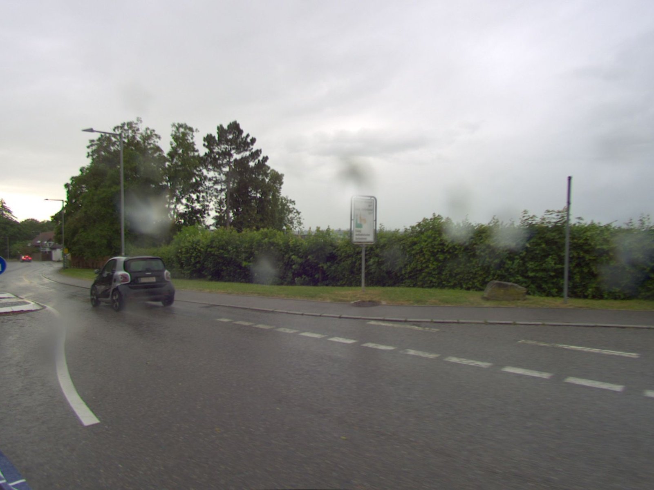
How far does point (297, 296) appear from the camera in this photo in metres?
12.2

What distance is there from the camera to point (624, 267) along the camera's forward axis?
1144cm

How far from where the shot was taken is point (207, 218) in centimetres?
5288

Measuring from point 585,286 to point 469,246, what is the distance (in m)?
3.33

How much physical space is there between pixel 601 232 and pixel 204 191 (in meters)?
47.7

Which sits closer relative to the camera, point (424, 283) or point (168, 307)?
point (168, 307)

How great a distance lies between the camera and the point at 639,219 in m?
11.5

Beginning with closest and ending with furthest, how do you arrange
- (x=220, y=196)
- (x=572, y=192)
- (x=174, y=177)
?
(x=572, y=192) < (x=174, y=177) < (x=220, y=196)

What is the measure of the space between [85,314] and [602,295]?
1424cm

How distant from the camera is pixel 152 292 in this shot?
10.3 meters

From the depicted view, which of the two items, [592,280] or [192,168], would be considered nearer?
[592,280]

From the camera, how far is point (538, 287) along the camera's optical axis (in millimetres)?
12186

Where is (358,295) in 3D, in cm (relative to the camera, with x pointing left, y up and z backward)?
(-86, -138, -1148)

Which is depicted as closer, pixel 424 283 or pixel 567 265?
pixel 567 265

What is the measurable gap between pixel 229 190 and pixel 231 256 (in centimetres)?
3130

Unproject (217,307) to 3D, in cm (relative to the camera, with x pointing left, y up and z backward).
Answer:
(308, -169, -1125)

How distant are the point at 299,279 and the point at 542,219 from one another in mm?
10060

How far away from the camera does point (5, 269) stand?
11421 millimetres

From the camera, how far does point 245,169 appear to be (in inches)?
2017

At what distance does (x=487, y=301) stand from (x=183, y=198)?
149ft

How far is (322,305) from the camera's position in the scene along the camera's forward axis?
10.7m

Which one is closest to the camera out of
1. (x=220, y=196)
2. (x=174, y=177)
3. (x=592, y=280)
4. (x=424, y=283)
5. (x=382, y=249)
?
(x=592, y=280)

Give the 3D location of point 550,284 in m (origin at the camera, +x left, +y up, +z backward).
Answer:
(-6.38, -1.10, -11.99)
